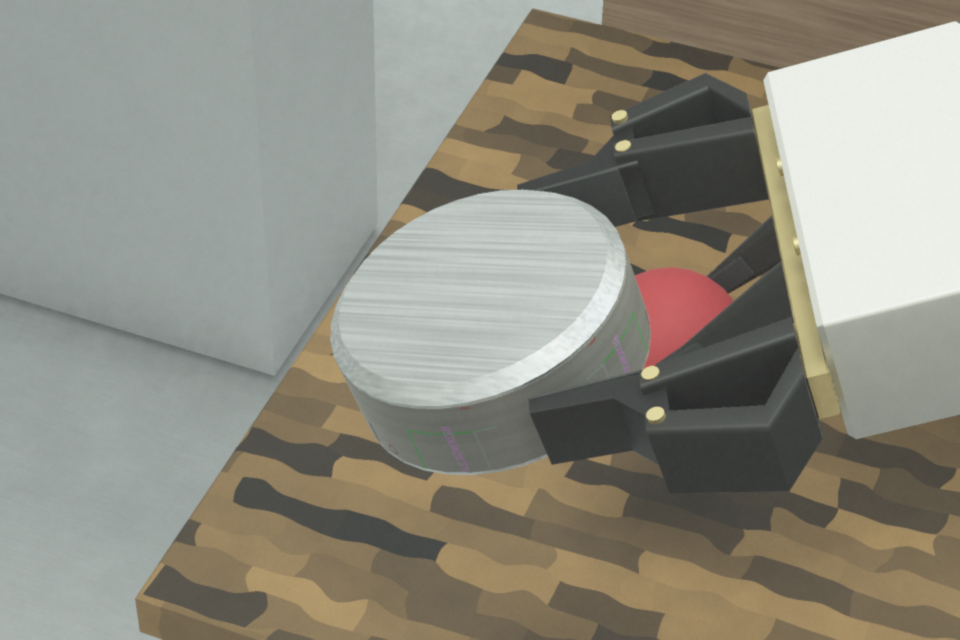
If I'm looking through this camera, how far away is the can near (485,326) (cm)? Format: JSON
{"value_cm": 54.7}
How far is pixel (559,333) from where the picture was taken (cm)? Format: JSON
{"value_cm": 53.6}
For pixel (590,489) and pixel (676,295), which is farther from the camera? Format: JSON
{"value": "pixel (590,489)"}
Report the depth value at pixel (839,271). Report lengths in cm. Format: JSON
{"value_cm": 51.4}
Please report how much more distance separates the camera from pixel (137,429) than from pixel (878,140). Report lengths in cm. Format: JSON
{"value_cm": 144.0}
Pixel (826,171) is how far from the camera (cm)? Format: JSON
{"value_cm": 54.4}
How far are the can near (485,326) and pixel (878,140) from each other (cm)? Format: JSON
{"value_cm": 11.5}
